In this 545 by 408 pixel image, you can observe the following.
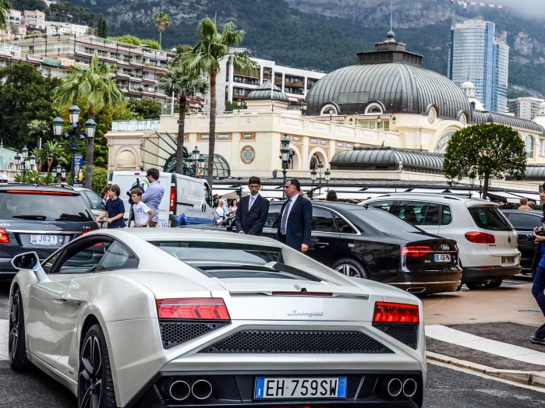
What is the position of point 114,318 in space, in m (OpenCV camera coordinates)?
(-0.86, 0.62, 4.96)

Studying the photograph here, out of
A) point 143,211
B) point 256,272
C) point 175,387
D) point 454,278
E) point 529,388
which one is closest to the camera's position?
point 175,387

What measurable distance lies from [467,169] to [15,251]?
4498cm

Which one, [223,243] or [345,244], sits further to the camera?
[345,244]

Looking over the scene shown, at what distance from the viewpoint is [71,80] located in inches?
2114

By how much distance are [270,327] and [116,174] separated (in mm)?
24219

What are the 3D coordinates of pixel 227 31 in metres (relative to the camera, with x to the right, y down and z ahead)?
(-2.43, -9.30, 48.97)

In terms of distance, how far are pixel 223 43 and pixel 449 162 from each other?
52.1 ft

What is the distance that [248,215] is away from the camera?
1419 centimetres

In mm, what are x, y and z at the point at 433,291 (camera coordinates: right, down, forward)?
(2362, 1289, 13391)

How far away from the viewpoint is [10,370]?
24.2 ft

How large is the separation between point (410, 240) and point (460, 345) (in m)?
3.47

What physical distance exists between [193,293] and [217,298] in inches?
4.9

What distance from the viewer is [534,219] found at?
66.6 feet

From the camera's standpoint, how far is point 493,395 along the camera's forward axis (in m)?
7.22

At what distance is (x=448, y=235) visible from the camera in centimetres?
1527

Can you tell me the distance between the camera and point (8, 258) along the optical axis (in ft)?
41.1

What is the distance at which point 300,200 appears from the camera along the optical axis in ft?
41.8

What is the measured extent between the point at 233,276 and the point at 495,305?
9.08 m

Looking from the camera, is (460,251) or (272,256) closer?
(272,256)

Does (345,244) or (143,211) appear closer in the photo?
(345,244)

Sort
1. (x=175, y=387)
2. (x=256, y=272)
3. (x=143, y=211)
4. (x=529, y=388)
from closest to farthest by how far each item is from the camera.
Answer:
(x=175, y=387), (x=256, y=272), (x=529, y=388), (x=143, y=211)

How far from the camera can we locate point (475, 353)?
30.7 ft
